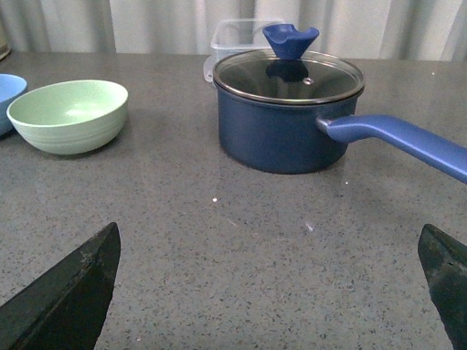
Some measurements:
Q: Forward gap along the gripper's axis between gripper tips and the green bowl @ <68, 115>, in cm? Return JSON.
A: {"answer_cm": 36.0}
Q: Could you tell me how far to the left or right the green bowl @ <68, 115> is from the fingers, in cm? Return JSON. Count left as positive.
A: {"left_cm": 22.4}
